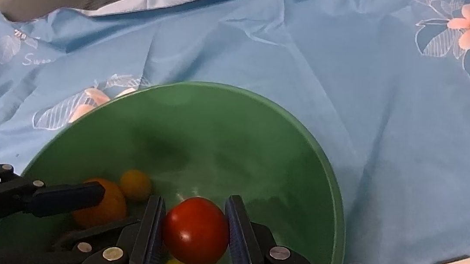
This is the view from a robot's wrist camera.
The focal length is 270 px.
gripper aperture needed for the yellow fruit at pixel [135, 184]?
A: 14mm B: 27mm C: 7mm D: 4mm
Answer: B
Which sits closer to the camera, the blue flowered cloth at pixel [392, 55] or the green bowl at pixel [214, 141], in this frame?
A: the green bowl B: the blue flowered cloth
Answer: A
